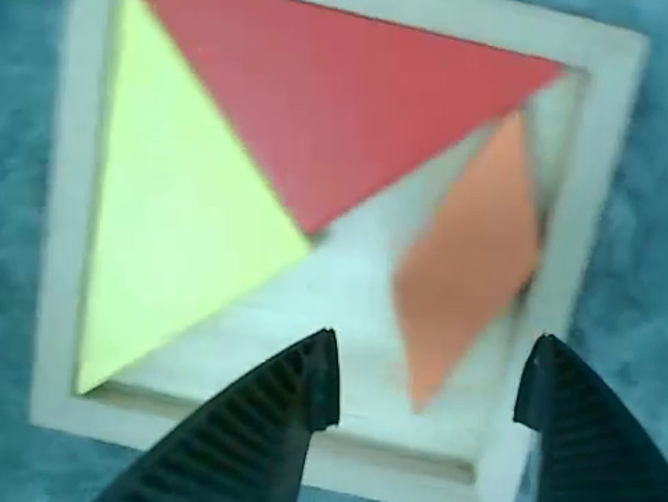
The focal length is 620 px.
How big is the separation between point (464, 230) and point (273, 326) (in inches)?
2.09

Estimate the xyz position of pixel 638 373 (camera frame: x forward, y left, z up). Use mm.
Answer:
(151, -76, -31)

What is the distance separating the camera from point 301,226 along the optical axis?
14.7 centimetres

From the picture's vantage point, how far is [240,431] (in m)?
0.098

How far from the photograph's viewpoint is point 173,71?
14.3cm

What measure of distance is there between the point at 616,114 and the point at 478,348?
0.065 m

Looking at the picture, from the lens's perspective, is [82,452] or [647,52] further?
[82,452]

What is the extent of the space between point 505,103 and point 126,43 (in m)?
0.085

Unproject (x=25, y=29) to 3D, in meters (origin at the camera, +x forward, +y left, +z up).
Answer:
(0.150, 0.070, 0.051)

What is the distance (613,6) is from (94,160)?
123 millimetres

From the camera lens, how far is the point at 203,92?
0.143 metres

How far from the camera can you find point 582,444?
92 millimetres

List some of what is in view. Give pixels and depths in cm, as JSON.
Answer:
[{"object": "orange parallelogram", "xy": [471, 251], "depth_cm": 14.7}, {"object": "red triangle", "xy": [336, 99], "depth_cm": 14.0}]

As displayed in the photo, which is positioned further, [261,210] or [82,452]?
[82,452]

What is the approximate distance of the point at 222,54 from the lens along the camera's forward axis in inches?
5.54

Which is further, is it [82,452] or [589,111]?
[82,452]

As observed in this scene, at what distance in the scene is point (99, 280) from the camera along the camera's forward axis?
0.157 meters

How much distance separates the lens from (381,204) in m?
0.148
